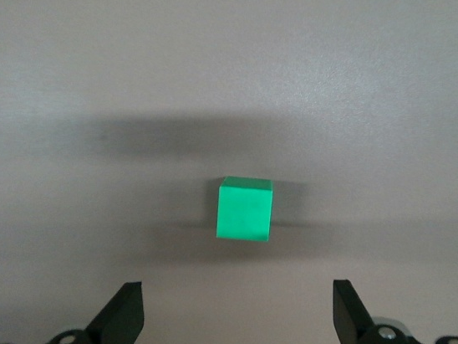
With 12 centimetres more along my pointing direction, would I still be short of the green cube at pixel (245, 198)?
a. Yes
b. No
b. No
Which way should you move, and how far in each direction, so you point directly at the green cube at pixel (245, 198)?
a. right: 0.2 centimetres / down: 3.4 centimetres
b. right: 0.2 centimetres / up: 3.4 centimetres
b. right: 0.2 centimetres / up: 3.4 centimetres
